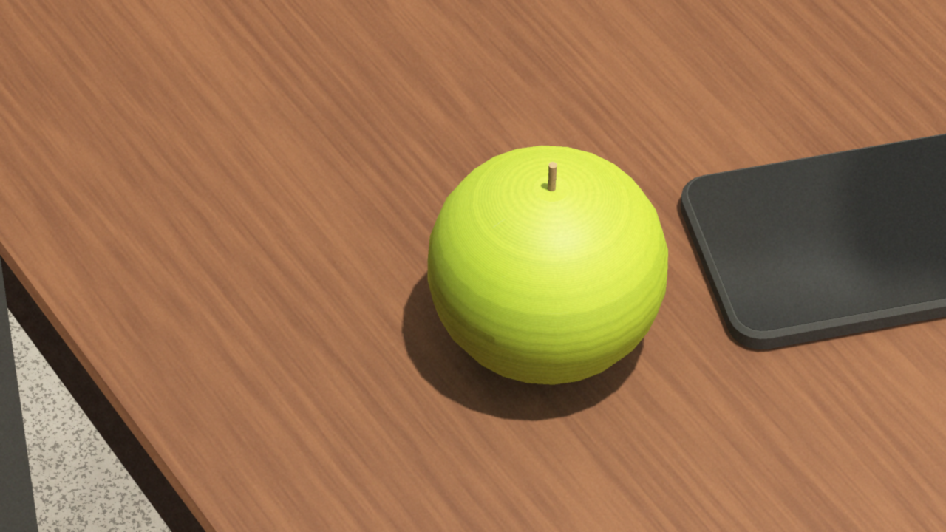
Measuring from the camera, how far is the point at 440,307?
3.121ft

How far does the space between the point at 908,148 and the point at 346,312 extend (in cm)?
19.3

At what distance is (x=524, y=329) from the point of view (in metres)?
0.931

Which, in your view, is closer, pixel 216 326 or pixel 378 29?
pixel 216 326

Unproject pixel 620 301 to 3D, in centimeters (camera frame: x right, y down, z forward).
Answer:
(4.3, 1.1, 93.3)

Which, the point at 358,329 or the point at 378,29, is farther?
the point at 378,29

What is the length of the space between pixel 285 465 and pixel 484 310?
0.077m

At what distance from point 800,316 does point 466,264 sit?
4.52 inches

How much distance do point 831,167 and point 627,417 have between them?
12.0 cm

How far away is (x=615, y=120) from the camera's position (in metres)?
1.049

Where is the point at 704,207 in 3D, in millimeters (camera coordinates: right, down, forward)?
(74, -18, 1012)

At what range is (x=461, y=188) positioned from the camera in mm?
950

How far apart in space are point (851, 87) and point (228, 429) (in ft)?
0.820

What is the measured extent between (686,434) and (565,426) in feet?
0.121

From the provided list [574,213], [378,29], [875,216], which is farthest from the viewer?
[378,29]

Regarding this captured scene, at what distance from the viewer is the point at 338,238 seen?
101.2cm

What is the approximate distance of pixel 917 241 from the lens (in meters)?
1.004

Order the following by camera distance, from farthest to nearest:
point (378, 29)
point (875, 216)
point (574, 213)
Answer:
point (378, 29) → point (875, 216) → point (574, 213)

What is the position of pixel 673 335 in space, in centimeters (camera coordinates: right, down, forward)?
(6.2, 2.2, 98.7)

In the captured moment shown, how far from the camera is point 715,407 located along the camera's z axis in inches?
38.11

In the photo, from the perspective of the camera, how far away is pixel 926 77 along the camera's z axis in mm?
1065

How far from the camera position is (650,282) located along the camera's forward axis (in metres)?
0.941
